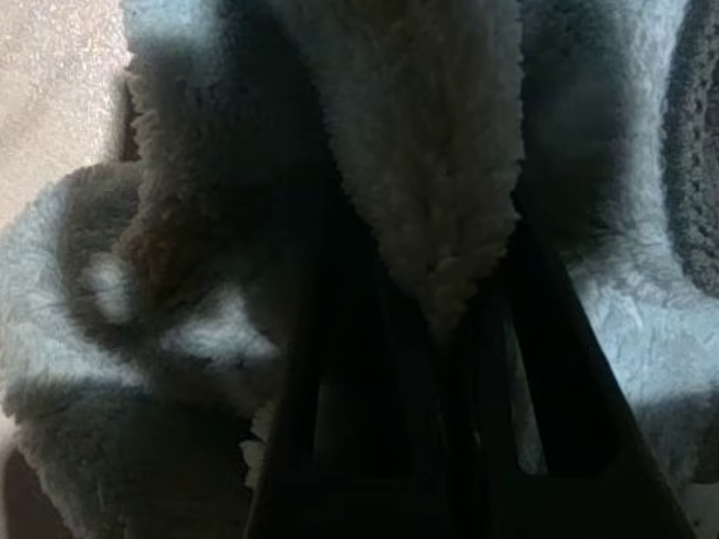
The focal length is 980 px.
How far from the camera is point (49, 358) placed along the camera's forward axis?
13.4 centimetres

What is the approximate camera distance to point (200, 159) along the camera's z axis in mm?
120

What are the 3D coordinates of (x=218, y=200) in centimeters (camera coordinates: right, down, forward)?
(-1.8, -0.9, 12.2)

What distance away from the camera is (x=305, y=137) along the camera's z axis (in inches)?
4.63

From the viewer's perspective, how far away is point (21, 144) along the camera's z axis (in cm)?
15.2

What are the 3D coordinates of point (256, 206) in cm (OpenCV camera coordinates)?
(-1.3, -0.8, 12.2)

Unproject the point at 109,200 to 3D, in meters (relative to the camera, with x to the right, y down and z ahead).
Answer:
(-0.035, -0.010, 0.136)

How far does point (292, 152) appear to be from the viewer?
119mm

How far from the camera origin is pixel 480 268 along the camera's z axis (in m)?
0.104

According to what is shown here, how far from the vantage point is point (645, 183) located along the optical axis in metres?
0.127

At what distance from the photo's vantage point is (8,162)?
0.153m

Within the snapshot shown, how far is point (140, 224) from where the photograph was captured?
12.6 cm
